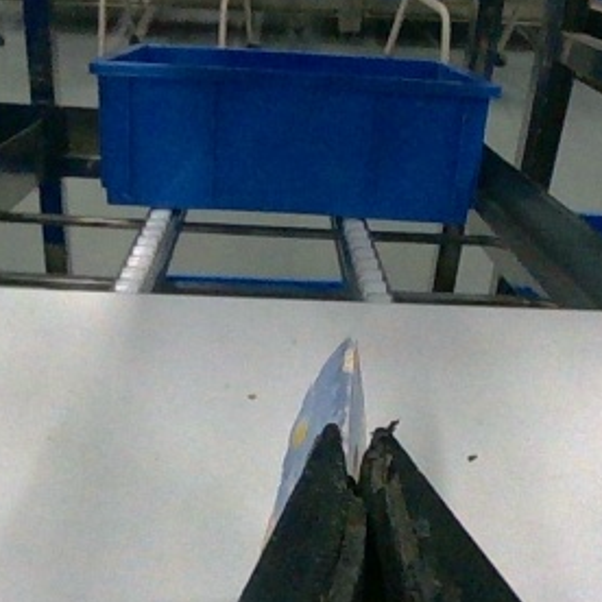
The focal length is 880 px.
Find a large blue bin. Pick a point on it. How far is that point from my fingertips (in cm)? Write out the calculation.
Where the fingertips would meet: pixel (356, 444), depth ≈ 10.1 cm
Large blue bin: pixel (398, 142), depth ≈ 101.0 cm
Forward = object depth - fingertip depth = 101.0 - 10.1 = 90.9 cm
Right of the fingertips ≈ 12.9 cm
Down from the fingertips ≈ -14.3 cm
Straight-line distance = √(forward² + right² + down²) = √(90.9² + 12.9² + (-14.3)²) = 92.9 cm
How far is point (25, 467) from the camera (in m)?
0.47
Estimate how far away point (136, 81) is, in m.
0.99
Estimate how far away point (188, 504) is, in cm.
44.5
